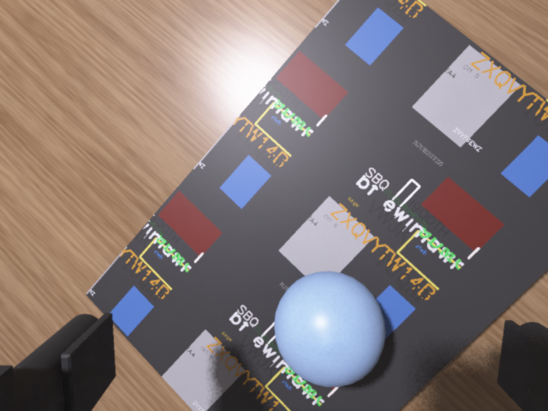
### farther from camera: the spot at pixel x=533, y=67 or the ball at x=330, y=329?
That would be the spot at pixel x=533, y=67.

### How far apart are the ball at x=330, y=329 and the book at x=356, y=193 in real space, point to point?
Approximately 6.4 cm.

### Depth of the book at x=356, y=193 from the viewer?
Approximately 15.8 cm.

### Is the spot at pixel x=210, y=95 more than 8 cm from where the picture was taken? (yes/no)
Yes.

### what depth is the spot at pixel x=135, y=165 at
It's about 19.3 cm away.

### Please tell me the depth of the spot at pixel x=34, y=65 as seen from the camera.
20.4 cm.

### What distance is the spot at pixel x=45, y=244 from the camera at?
It's about 20.3 cm away.

